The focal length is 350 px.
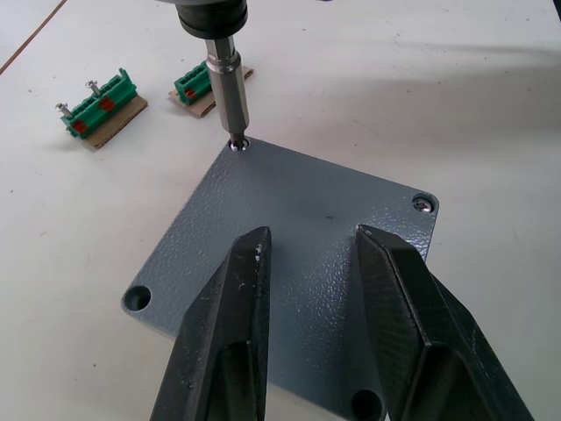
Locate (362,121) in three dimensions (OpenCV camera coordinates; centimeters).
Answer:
(4.8, -5.3, 20.6)

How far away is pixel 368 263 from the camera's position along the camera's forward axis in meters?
0.090

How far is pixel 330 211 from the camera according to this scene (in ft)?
0.357

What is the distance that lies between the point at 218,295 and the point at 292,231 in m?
0.042

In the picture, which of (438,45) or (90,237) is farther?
(438,45)

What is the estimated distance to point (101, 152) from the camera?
20.7 cm

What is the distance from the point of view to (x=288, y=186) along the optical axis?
11.4cm

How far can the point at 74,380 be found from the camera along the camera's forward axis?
0.141m

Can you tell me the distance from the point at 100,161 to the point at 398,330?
19.6cm

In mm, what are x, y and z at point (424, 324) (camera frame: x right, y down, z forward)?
(25, 20, 60)

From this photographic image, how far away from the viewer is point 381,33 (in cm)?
24.9

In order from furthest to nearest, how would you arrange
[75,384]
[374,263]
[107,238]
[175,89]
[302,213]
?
[175,89] > [107,238] > [75,384] > [302,213] > [374,263]

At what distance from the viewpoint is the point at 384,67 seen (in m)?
0.230

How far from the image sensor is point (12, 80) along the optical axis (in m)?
0.246

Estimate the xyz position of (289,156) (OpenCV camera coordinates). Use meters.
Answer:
(0.003, -0.018, 0.119)

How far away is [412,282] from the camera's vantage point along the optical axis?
0.069 m

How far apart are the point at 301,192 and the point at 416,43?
0.631ft

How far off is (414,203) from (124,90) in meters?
0.183

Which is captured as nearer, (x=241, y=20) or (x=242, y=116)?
(x=241, y=20)

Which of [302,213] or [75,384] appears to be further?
[75,384]

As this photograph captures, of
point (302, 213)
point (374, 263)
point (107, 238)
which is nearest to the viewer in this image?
point (374, 263)

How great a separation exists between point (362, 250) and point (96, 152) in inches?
7.09

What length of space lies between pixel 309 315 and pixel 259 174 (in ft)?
0.159
